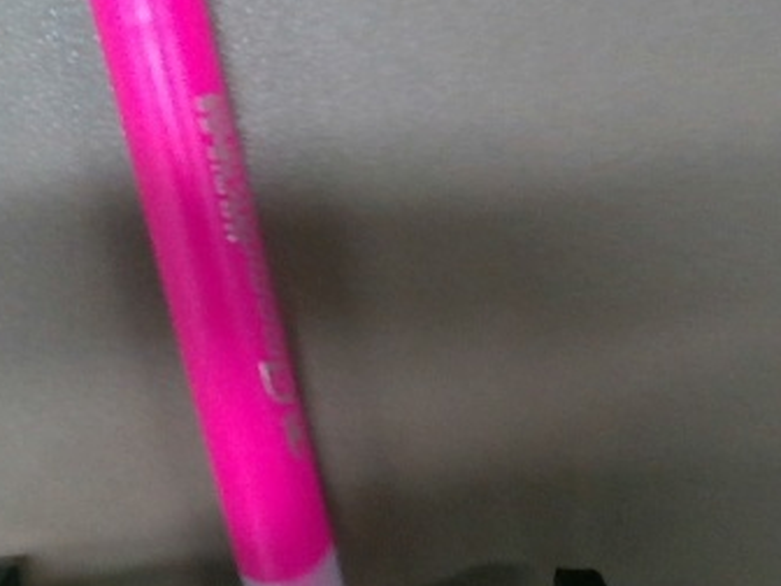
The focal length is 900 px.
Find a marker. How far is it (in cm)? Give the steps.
Pixel: (212, 287)
Endpoints: (187, 367), (286, 342)
Apparent size = sqrt((286 - 187)^2 + (367 - 342)^2) = 102 px
True size ≈ 1.5 cm
Distance = focal length * true size / apparent size = 900 * 1.5 / 102 = 13.2 cm
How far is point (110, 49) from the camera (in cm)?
12.3
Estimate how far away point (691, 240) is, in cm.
14.2
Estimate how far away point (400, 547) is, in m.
0.15
